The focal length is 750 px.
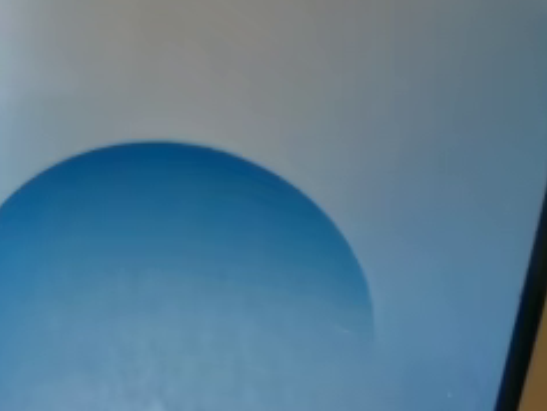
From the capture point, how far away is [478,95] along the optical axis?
71mm

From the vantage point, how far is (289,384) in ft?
0.263

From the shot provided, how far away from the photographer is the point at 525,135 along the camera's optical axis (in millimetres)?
73

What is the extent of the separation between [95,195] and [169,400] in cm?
2.4

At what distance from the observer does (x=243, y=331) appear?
7.7 centimetres

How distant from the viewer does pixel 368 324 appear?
0.257 ft

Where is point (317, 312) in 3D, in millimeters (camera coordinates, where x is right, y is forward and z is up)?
(4, 77, -11)

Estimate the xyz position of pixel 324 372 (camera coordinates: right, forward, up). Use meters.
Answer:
(0.005, 0.080, -0.018)

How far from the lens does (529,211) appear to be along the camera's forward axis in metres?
0.075

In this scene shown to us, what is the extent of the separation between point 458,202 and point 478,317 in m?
0.013

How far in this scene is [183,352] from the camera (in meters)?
0.078

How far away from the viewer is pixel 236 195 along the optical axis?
0.072 meters

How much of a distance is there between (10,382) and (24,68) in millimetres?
34

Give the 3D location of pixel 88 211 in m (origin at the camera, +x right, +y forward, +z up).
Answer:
(-0.018, 0.071, -0.001)

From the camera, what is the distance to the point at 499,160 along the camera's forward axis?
0.240 ft

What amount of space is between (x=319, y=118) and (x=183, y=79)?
1.3 cm

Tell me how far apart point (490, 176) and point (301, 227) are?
1.8 cm

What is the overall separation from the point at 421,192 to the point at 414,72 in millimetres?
12
